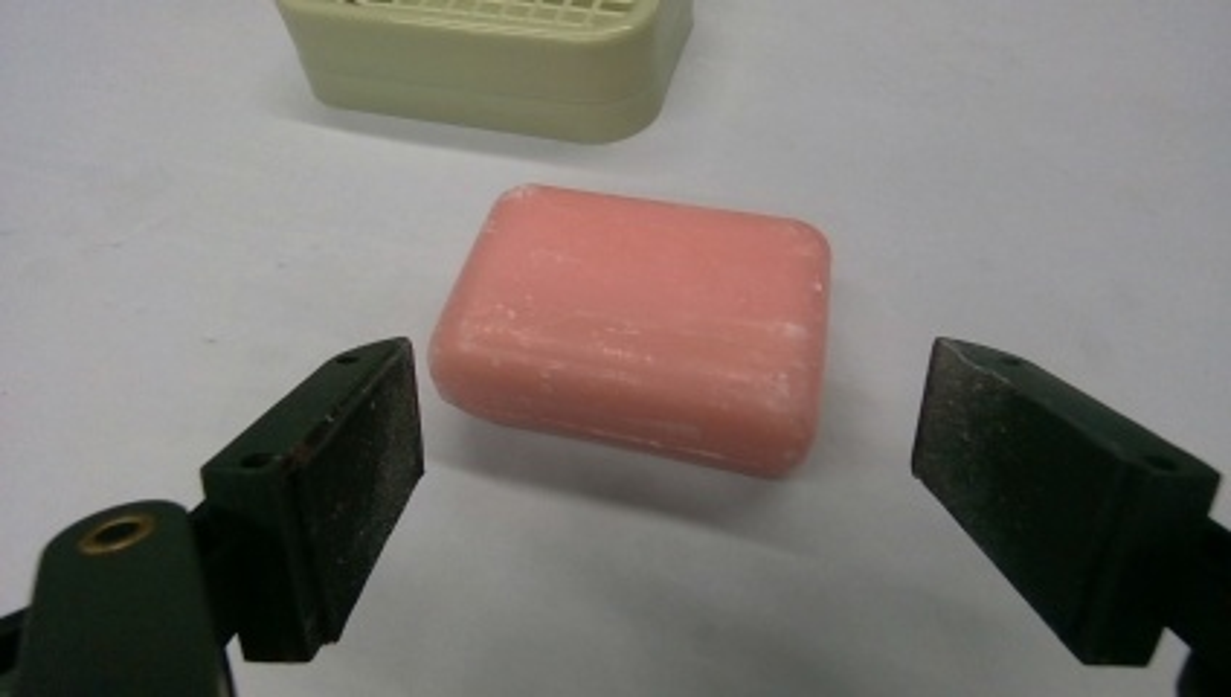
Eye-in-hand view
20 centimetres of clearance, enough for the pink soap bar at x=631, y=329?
yes
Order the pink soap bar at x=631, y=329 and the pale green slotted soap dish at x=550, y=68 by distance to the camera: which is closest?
The pink soap bar sits closer.
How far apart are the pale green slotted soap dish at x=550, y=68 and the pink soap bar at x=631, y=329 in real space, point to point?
The distance is about 3.8 inches.
